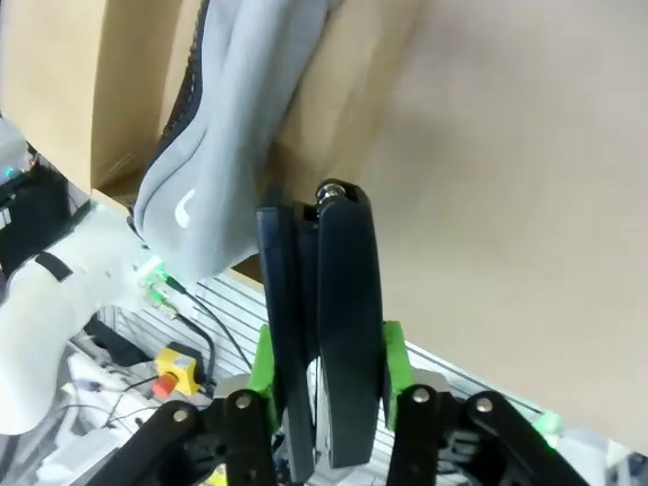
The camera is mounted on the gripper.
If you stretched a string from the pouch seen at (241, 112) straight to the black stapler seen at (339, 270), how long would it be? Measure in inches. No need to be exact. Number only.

5

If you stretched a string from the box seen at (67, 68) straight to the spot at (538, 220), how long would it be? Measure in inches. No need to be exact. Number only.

15

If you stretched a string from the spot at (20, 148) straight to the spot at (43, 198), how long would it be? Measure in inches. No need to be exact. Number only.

15

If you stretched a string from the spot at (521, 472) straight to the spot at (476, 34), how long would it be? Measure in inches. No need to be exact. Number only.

10

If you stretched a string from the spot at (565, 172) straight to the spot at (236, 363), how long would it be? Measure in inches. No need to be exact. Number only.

23

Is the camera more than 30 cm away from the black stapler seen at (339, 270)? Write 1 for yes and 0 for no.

0

